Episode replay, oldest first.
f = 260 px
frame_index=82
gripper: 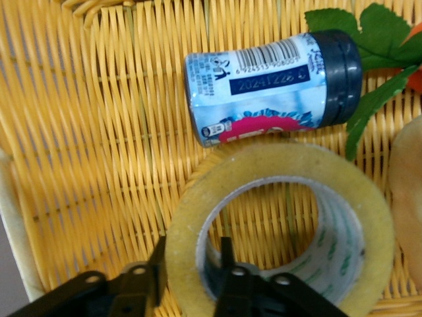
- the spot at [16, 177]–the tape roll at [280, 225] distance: 15 centimetres.
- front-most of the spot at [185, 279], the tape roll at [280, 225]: The spot at [185, 279].
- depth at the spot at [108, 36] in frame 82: 15 centimetres.
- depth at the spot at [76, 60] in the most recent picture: 15 centimetres.
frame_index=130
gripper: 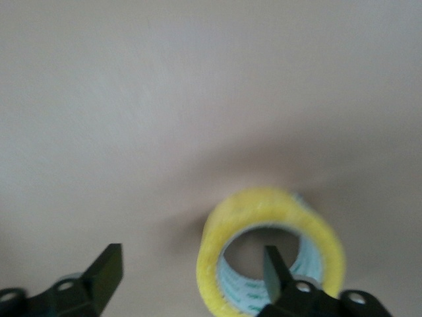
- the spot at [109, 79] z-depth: 22 centimetres.
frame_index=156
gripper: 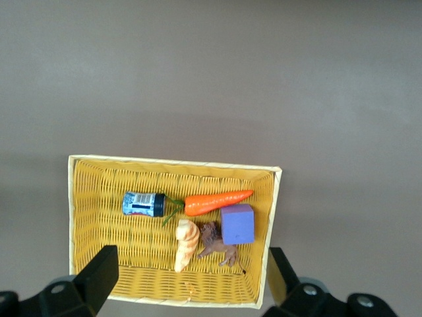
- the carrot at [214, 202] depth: 51 centimetres.
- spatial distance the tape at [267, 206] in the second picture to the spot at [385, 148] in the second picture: 13 centimetres.
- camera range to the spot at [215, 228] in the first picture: 17 centimetres.
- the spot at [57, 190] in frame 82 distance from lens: 14 centimetres.
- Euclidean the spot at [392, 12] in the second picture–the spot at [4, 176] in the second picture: 36 centimetres.
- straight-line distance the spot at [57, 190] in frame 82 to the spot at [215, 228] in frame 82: 10 centimetres.
